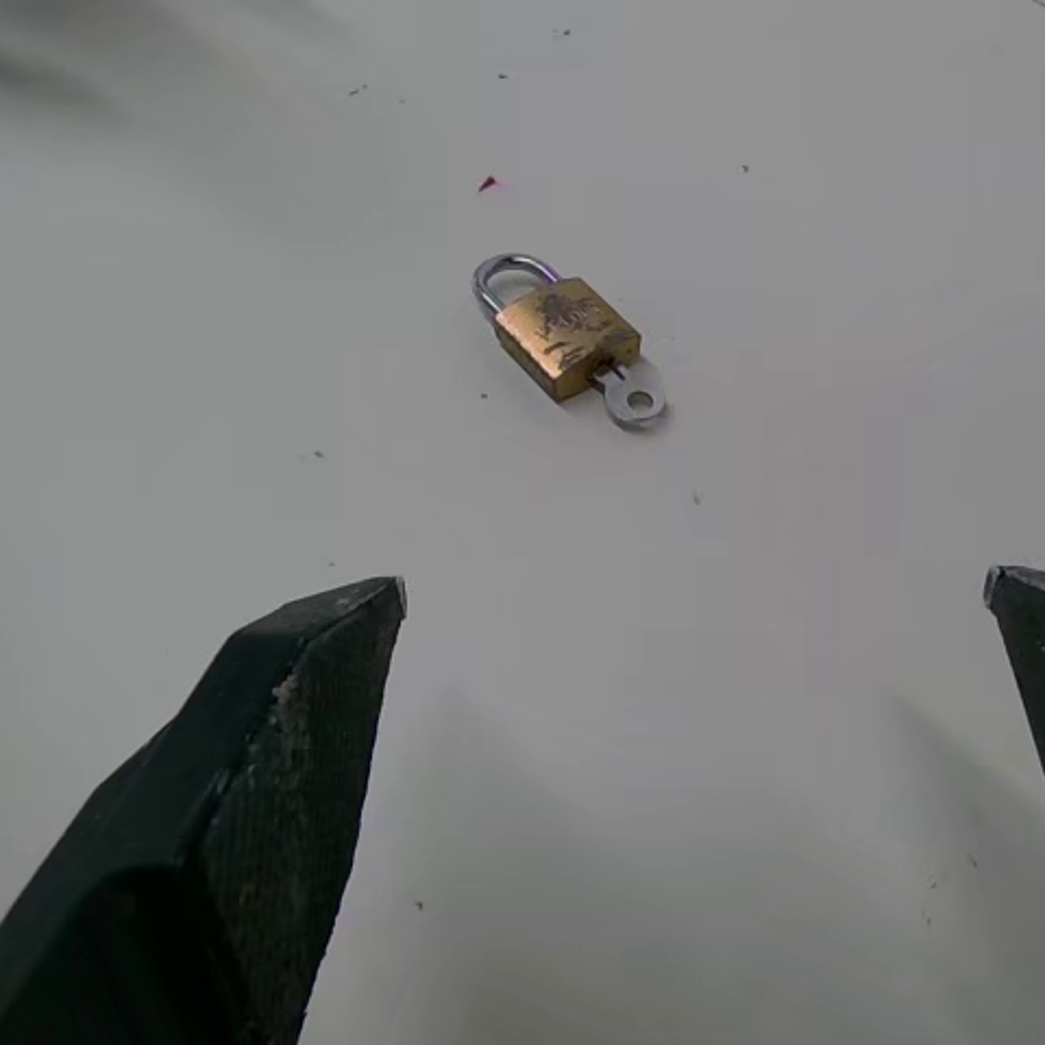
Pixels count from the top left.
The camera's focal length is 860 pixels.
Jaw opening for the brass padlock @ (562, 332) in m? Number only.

0.022

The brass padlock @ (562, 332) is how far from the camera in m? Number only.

0.169

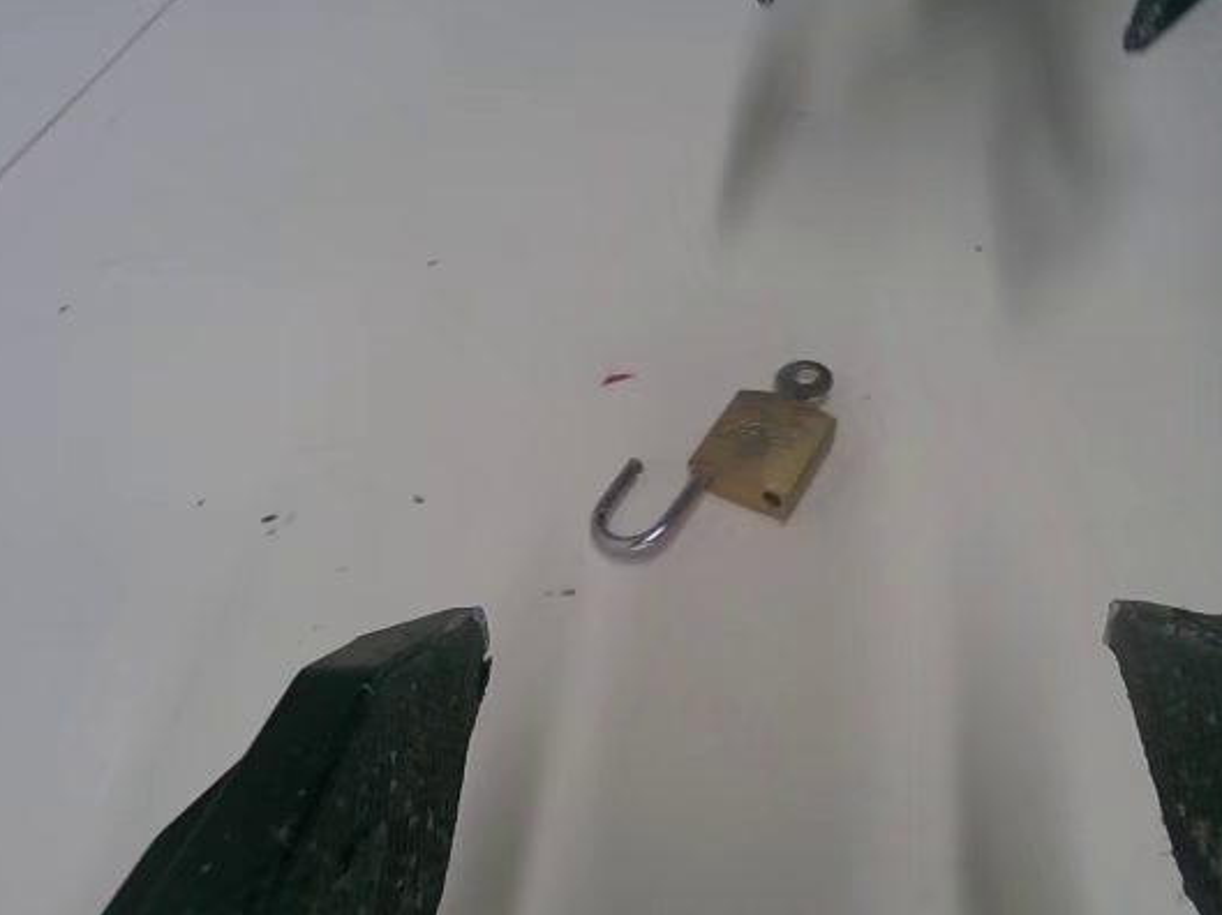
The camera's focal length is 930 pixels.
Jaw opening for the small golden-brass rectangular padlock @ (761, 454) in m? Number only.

0.024

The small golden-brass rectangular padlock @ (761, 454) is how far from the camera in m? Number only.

0.185

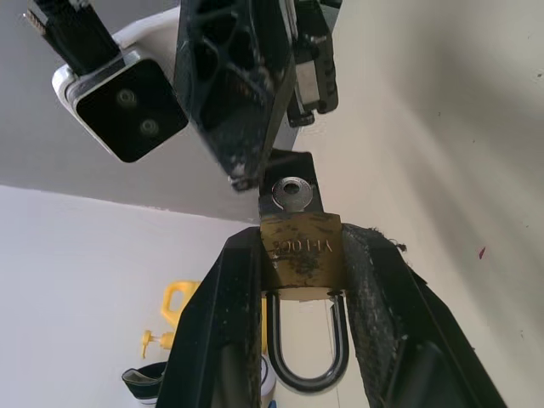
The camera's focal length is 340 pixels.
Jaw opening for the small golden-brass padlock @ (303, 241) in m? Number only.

0.020

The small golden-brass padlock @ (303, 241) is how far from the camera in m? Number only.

0.091

